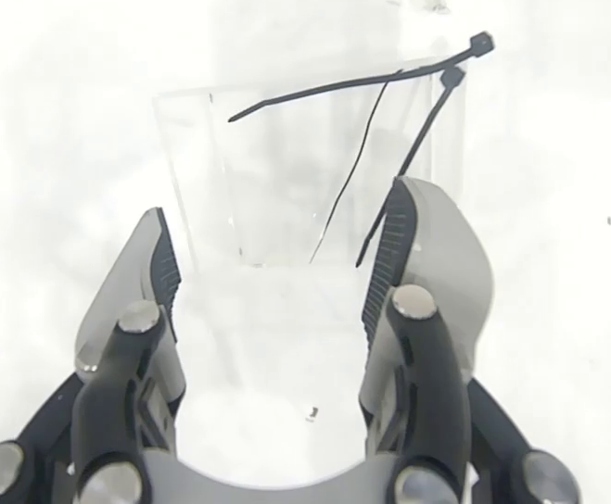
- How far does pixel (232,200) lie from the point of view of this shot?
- 18.4 centimetres
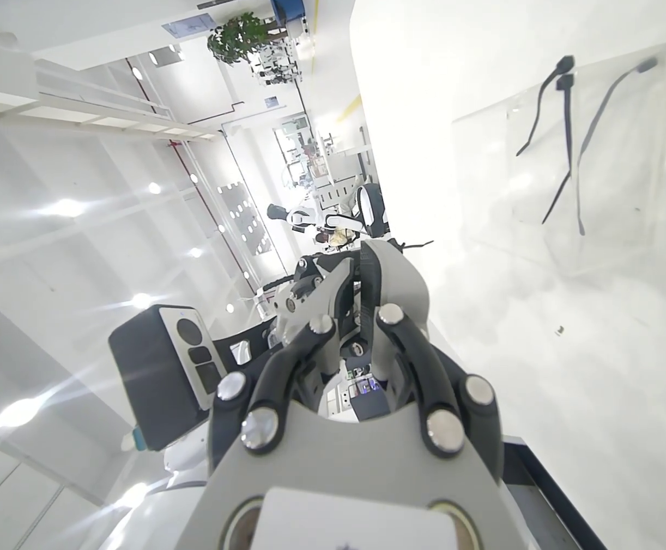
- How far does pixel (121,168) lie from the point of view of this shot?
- 489.6 centimetres
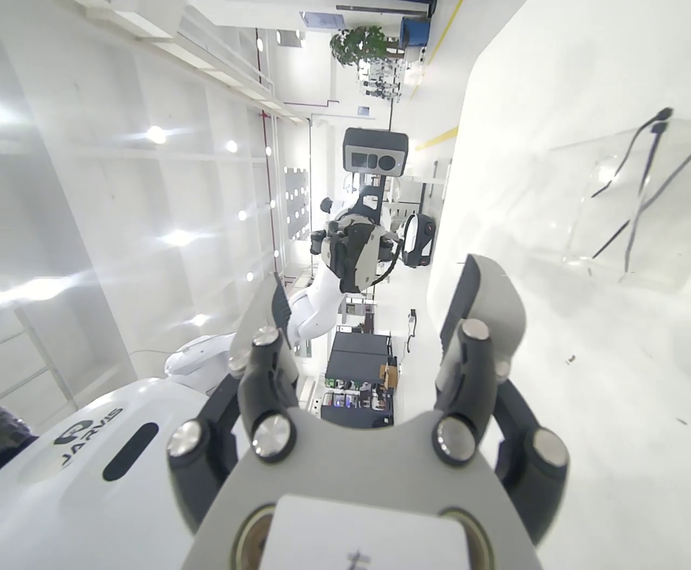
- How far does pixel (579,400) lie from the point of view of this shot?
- 20.1 centimetres
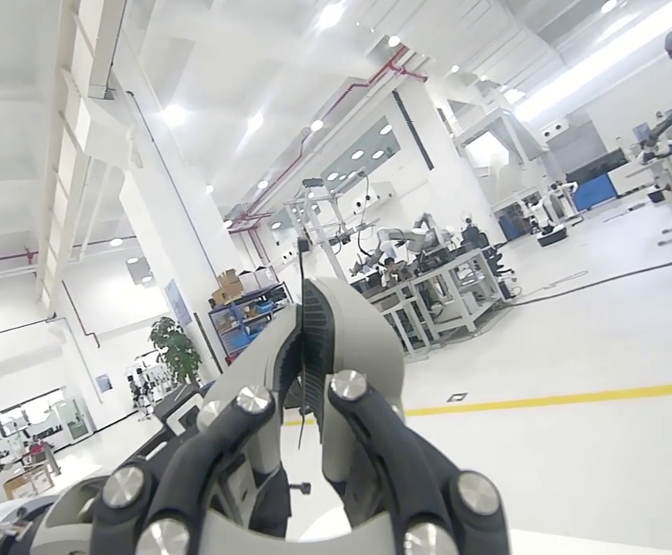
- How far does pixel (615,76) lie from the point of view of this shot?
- 601.2 centimetres
